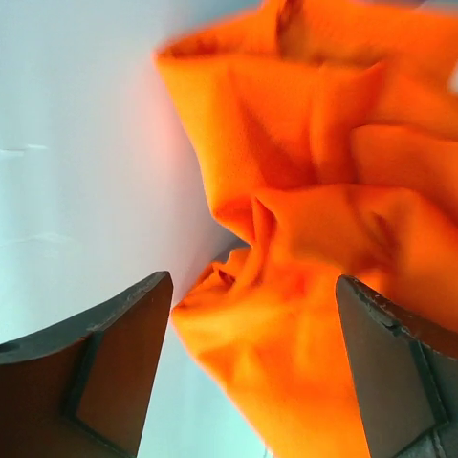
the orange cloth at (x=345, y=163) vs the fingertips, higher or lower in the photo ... Higher.
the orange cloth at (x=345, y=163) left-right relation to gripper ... Right.
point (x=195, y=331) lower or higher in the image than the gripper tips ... Lower.
